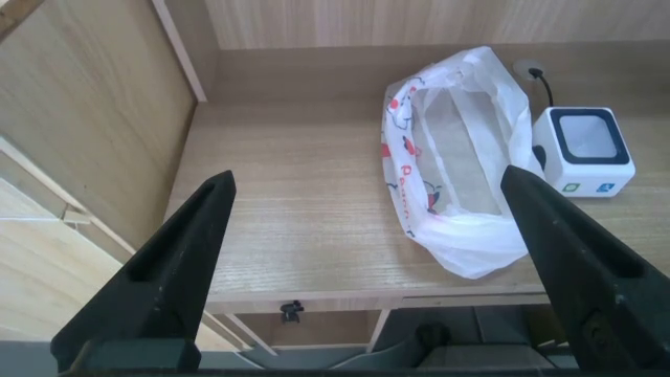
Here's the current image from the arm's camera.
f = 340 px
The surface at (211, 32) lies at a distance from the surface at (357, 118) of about 30.9 cm.
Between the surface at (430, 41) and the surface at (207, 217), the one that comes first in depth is the surface at (207, 217).
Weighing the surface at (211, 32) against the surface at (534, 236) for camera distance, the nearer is the surface at (534, 236).
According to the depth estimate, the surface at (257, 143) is 53.7 cm from the camera.
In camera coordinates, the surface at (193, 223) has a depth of 9.7 cm.
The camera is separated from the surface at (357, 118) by 56.7 cm.
